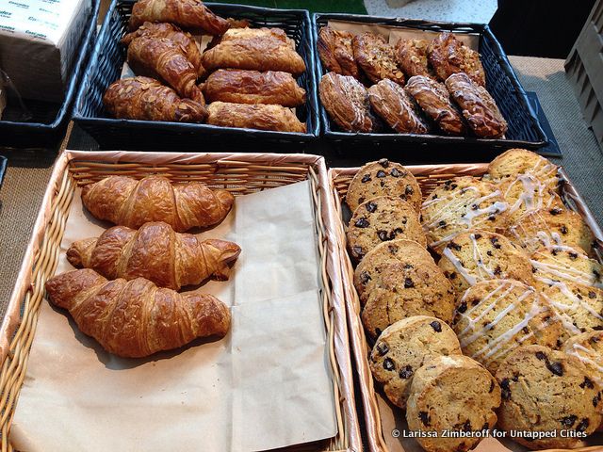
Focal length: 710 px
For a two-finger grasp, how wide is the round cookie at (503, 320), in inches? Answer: ~3.9 inches.
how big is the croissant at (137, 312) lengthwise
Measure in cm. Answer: ~17.6 centimeters.
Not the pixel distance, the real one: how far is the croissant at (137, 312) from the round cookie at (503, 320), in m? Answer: ~0.351 meters.
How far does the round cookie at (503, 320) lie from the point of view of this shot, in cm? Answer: ~68.1 centimeters.
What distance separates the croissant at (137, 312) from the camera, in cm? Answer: ~68.1 centimeters.
